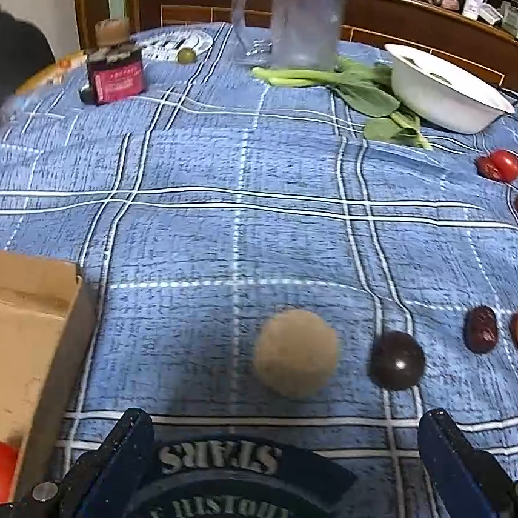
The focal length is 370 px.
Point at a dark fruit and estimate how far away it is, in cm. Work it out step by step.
Position in the image: (397, 359)
Edge pixels: (396, 331), (396, 390)
Span in the image = 390 − 331 = 59 px
Actual span ≈ 2.6 cm
Depth = focal length × actual span ÷ span in the image = 370 × 2.6 ÷ 59 = 16.3 cm
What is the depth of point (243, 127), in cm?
27.7
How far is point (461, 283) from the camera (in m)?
0.20
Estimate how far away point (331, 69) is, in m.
0.35
